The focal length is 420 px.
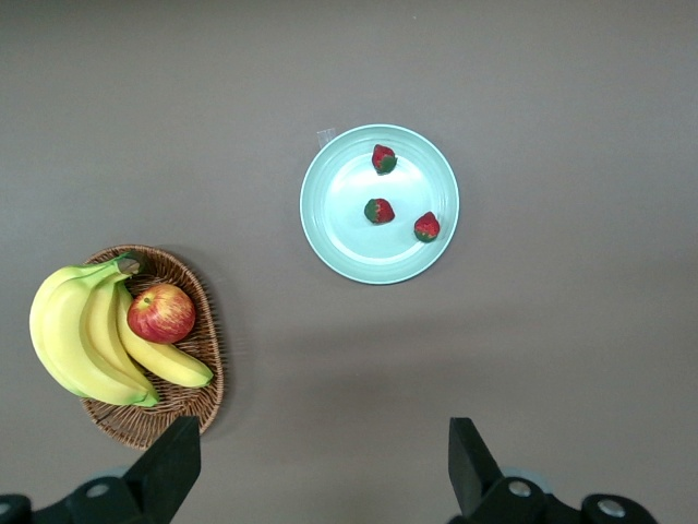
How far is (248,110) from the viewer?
21.53 inches

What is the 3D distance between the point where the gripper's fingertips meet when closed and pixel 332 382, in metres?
0.420

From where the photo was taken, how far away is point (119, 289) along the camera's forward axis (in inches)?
21.04

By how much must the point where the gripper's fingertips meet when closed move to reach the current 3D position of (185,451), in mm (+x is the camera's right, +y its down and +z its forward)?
(-44, -2, -27)

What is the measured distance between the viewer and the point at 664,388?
1.788 ft

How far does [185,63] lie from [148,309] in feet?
1.047

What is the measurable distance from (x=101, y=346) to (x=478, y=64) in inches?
22.70

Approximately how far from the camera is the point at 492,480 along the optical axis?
0.369 feet

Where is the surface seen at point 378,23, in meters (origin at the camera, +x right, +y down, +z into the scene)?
(0.033, -0.305, 0.527)

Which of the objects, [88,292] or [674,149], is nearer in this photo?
[88,292]

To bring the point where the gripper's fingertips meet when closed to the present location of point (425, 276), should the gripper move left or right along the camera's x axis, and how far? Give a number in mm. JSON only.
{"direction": "right", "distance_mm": 106}

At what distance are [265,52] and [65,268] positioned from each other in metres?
0.360

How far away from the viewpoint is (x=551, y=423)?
1.832 ft

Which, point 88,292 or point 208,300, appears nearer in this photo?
point 88,292

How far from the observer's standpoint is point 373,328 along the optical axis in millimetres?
563

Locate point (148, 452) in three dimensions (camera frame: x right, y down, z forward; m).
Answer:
(-0.060, 0.054, 0.123)

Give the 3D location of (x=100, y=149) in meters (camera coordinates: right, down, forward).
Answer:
(-0.338, -0.158, 0.563)

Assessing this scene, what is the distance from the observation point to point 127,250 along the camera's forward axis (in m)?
0.536

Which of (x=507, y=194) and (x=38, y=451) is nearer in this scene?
(x=507, y=194)

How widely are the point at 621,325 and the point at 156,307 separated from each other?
0.583m

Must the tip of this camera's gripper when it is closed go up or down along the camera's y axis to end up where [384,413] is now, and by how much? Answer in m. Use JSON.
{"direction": "down", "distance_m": 0.136}

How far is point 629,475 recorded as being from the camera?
1.827ft

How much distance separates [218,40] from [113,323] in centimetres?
38.3

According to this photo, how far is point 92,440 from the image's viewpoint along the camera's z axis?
603 mm

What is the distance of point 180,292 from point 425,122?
378 millimetres

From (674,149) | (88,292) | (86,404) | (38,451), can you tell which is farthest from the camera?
(38,451)

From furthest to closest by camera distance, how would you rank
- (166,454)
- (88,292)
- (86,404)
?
(86,404)
(88,292)
(166,454)
